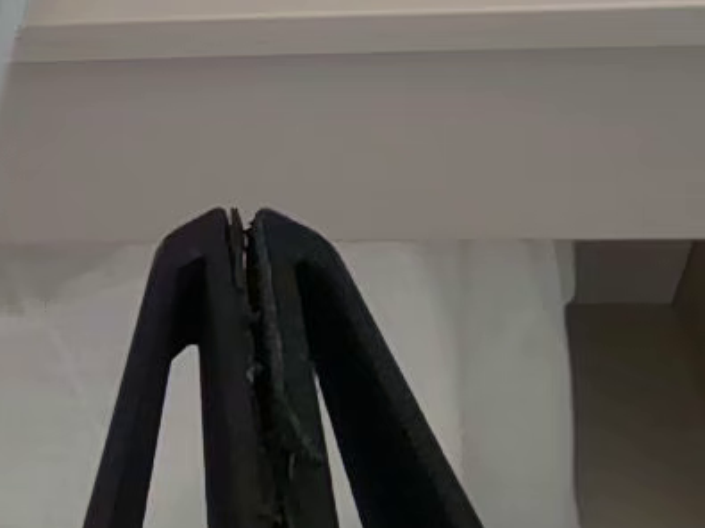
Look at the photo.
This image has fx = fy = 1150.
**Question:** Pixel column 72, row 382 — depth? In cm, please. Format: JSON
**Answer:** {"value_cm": 63.0}

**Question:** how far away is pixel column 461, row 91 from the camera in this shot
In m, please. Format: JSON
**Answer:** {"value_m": 0.393}

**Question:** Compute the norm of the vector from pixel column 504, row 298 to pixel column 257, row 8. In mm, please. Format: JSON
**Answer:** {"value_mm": 309}

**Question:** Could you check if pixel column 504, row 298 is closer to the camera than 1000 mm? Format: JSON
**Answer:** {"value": true}

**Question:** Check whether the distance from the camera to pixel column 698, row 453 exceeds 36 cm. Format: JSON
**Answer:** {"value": true}

